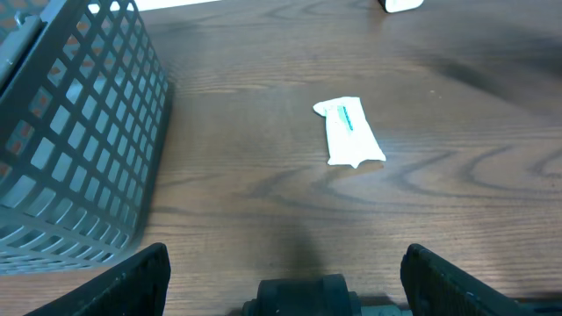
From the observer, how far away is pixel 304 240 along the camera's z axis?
1.259 ft

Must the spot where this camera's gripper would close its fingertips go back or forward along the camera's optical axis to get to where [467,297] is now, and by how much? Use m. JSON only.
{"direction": "back", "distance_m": 0.032}

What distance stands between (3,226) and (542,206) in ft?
1.896

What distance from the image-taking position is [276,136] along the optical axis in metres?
0.478

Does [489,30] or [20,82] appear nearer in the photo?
[20,82]

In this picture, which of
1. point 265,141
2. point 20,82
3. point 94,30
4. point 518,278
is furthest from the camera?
point 265,141

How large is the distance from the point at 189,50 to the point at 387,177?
0.486 metres

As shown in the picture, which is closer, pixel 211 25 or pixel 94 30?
pixel 94 30

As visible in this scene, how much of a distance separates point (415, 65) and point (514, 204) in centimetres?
29.0

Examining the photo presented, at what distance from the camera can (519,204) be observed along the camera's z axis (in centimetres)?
38.5

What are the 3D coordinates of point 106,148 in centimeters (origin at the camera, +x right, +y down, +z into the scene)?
(-19.8, -1.1, 31.6)

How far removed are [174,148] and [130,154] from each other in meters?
0.117

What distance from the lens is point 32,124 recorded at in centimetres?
21.9

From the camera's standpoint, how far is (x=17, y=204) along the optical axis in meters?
0.207

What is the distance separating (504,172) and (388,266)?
228mm

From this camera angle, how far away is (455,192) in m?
0.401

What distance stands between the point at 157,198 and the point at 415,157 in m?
0.400

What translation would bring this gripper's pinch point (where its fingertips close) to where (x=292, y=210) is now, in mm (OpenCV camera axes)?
(14, 41, 312)

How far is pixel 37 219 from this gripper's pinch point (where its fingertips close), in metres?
0.237

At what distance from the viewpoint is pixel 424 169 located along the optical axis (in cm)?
42.4

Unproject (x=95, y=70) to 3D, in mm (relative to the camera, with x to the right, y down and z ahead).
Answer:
(-201, -93, 301)

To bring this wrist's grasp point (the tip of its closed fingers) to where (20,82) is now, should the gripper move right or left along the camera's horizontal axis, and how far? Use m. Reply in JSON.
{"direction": "left", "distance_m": 0.195}

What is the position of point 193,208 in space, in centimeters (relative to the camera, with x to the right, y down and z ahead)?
(-13.3, 7.4, 42.2)

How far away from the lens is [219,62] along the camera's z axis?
58.8 cm

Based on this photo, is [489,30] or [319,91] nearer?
[319,91]

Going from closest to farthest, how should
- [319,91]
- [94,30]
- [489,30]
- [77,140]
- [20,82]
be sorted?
[20,82], [77,140], [94,30], [319,91], [489,30]

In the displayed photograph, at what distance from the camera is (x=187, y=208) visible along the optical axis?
423 millimetres
